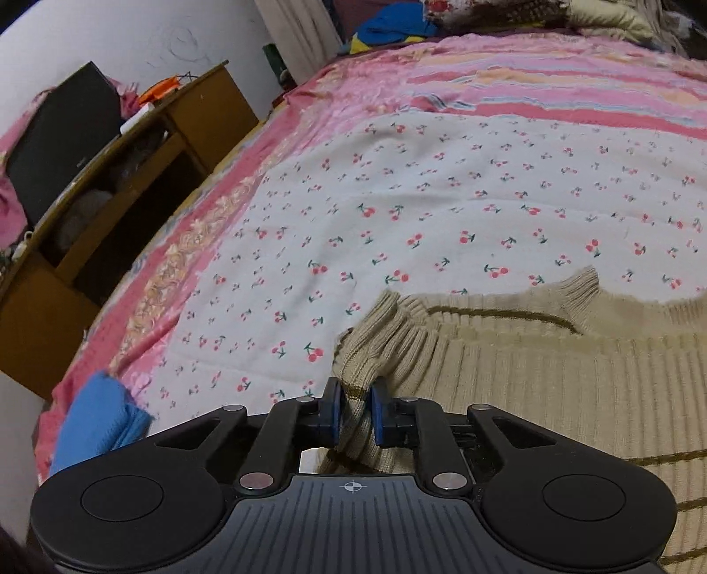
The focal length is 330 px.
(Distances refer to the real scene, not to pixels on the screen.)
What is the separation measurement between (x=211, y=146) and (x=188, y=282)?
90.9 cm

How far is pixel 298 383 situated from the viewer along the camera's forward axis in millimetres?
241

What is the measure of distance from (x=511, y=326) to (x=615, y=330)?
0.076 meters

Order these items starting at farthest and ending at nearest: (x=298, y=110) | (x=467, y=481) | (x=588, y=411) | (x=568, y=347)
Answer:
(x=298, y=110)
(x=568, y=347)
(x=588, y=411)
(x=467, y=481)

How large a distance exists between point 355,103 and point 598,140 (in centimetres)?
46.2

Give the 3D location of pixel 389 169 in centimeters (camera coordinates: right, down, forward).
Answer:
(4.0, -15.6, 35.5)

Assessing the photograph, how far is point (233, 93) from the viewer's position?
1.066 metres

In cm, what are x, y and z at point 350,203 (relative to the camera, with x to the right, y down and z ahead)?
(-0.4, -10.3, 32.5)

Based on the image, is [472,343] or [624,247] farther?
[624,247]

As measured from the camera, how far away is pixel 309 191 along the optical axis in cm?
40.7

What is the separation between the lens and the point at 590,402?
14.2cm

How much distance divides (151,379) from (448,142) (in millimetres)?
461

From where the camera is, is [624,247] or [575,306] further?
[624,247]

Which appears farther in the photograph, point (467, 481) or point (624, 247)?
point (624, 247)

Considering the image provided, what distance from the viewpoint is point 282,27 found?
143.5cm

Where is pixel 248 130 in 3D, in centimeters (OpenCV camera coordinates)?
(-43.4, -72.2, 117.6)

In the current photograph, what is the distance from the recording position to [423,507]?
5.1 centimetres

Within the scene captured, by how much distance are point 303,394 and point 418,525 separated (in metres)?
0.195

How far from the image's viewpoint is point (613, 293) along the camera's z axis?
180 mm

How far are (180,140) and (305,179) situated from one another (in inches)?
33.05

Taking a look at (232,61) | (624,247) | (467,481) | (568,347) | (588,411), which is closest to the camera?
(467,481)

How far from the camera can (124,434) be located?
273 mm

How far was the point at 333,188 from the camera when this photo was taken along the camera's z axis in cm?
38.9
